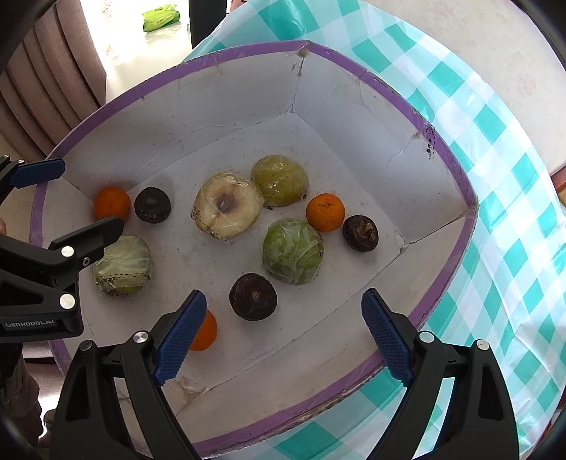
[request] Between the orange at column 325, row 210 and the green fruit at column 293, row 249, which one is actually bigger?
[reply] The green fruit
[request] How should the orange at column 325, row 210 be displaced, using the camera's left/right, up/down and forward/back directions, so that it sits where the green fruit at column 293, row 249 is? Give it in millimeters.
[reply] 30mm to the left, 36mm down and 18mm back
